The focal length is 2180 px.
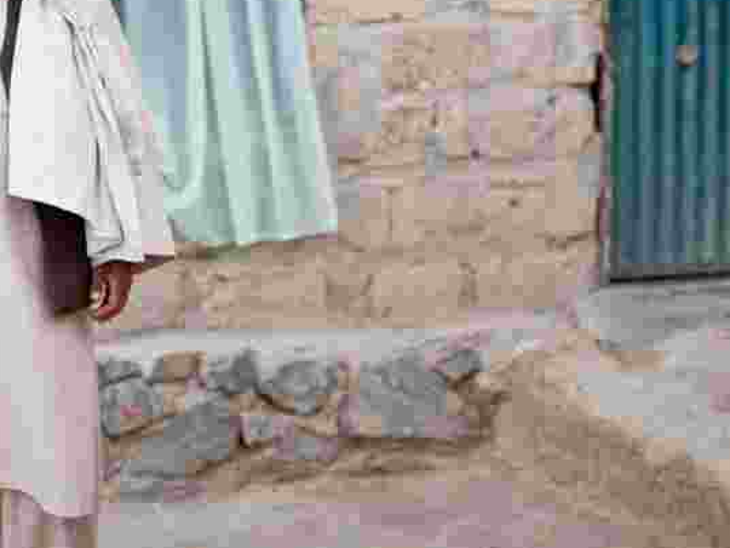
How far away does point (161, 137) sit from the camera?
6.05 m

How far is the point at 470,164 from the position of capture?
245 inches

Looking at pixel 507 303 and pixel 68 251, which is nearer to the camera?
pixel 68 251

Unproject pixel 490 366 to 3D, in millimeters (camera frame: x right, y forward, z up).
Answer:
(359, 6203, -262)

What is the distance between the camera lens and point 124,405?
19.6 ft

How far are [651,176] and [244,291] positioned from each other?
4.20 feet

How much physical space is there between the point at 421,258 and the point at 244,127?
2.10 ft

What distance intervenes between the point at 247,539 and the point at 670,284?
62.4 inches

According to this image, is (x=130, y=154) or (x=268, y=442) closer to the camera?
(x=130, y=154)

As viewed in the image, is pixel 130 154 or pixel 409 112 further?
pixel 409 112

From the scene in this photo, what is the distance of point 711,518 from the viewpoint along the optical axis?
524cm

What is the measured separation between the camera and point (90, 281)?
4400mm

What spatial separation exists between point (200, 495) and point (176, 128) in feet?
3.37

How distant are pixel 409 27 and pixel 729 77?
3.39ft

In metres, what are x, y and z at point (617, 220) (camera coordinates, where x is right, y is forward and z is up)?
(0.75, 6.48, 0.16)

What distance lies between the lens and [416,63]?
6.14 meters

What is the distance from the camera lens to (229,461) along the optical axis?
610 cm

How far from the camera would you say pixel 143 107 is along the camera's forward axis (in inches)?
177

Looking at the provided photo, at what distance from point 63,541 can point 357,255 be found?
1967 mm

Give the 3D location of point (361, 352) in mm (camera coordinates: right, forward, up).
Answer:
(-10, 6123, -220)

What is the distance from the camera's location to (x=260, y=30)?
238 inches
